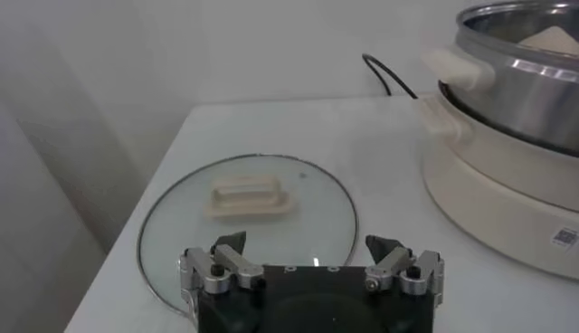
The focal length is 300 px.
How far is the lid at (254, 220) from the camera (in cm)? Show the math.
Physical span ≈ 28.4 cm
Opposite edges: (138, 256), (346, 192)
Span in pixels = √((346 − 138)² + (256 − 192)²) = 218 px
Distance = focal length × physical span ÷ span in pixels = 300 × 28.4 ÷ 218 = 39.1 cm
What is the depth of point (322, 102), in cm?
67.3
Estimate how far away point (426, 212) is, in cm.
40.3
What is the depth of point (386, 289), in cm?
14.9
